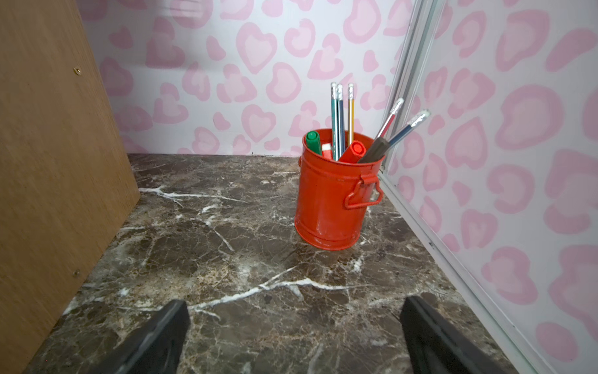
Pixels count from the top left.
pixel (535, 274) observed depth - 27 centimeters
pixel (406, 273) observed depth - 26 centimeters
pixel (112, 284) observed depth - 21 centimeters
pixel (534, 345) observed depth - 27 centimeters
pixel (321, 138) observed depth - 29 centimeters
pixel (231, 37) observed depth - 39 centimeters
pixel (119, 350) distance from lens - 7 centimeters
